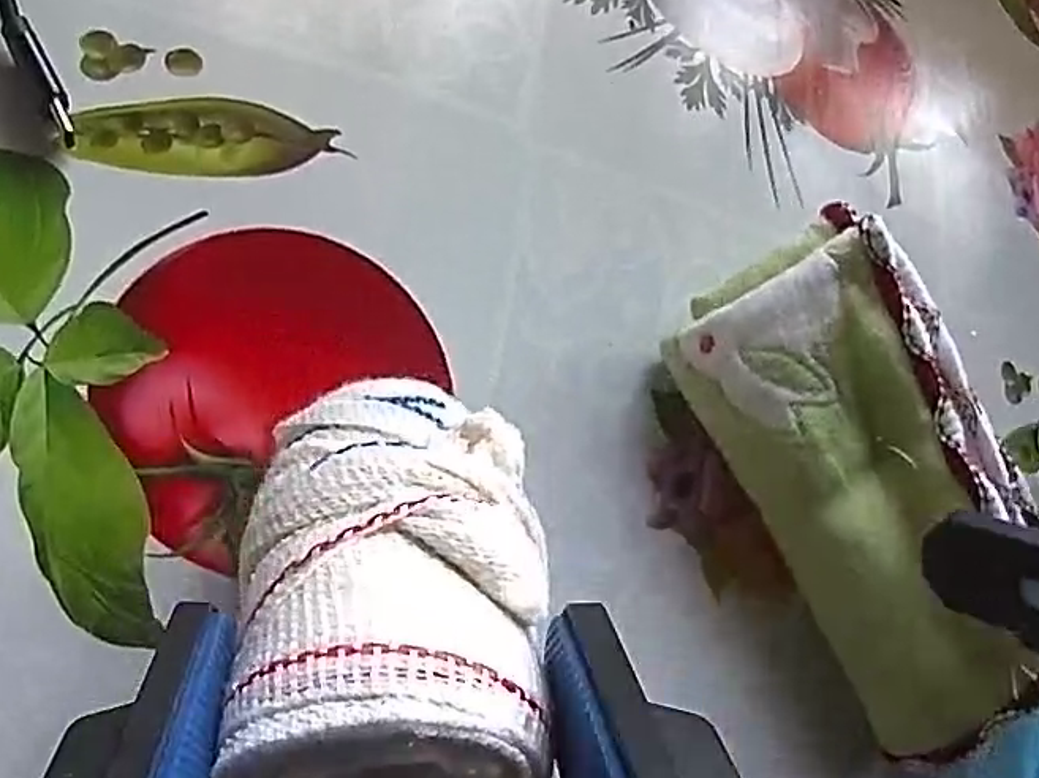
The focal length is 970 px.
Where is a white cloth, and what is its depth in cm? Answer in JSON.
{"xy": [381, 725], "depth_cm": 9.6}
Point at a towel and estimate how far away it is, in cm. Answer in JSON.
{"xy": [821, 369], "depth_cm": 17.5}
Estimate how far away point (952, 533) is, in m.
0.15
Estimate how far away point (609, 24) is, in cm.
22.4
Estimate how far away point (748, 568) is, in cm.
19.8
